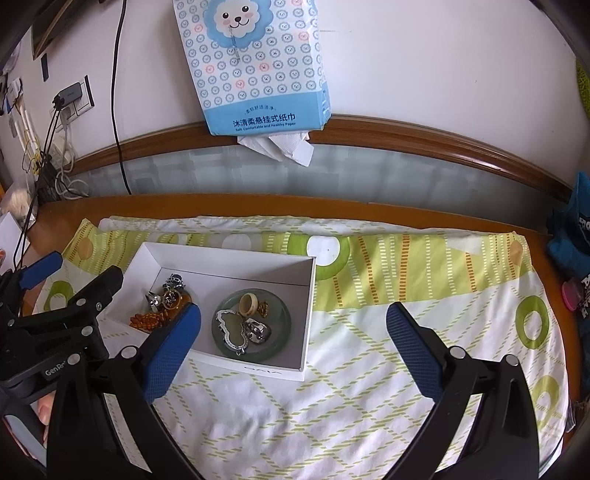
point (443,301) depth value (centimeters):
19.0
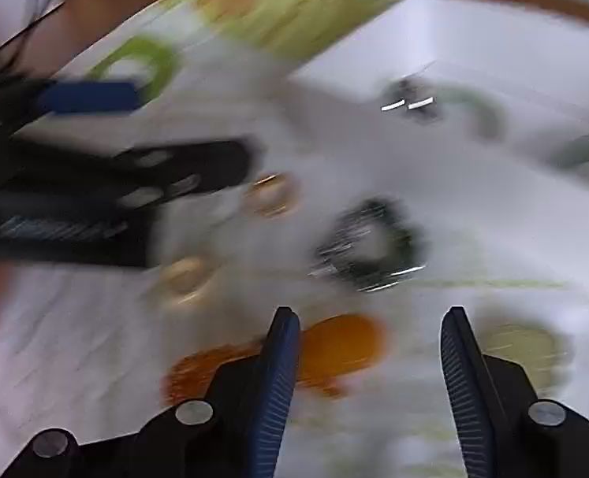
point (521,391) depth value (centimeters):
7.7
